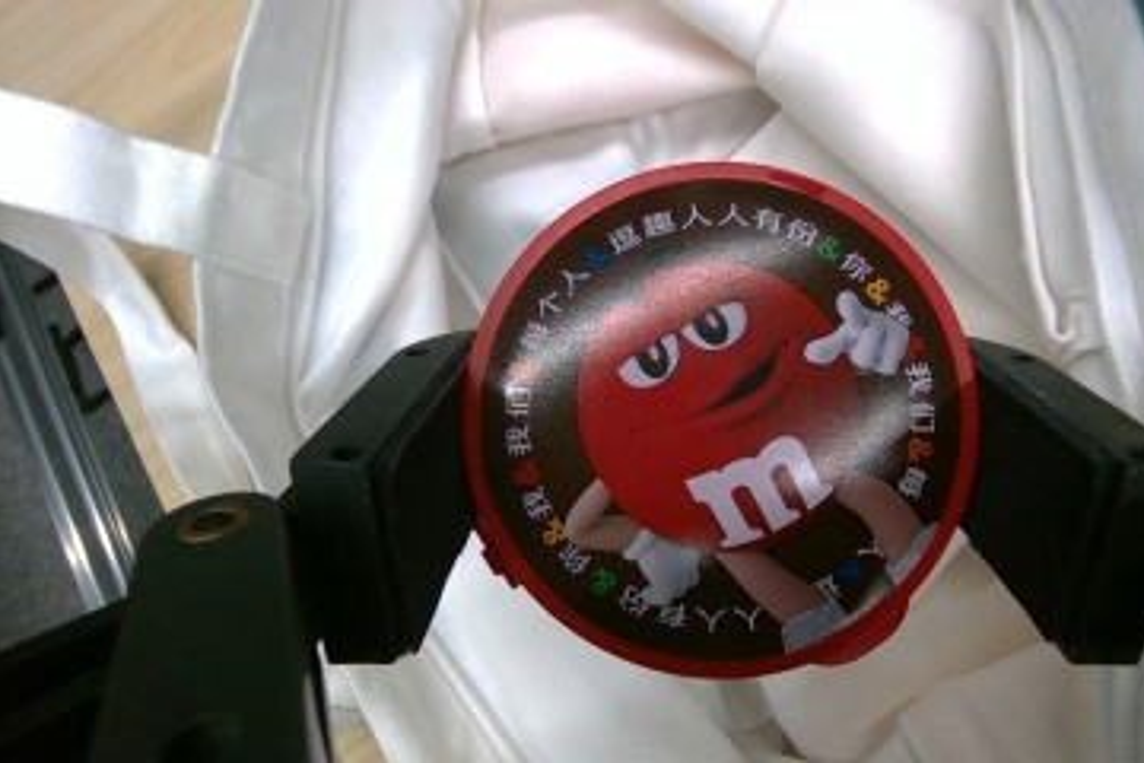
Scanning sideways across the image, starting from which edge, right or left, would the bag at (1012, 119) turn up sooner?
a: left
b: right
b: right
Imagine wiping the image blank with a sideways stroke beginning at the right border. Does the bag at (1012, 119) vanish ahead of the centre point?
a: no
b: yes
b: yes
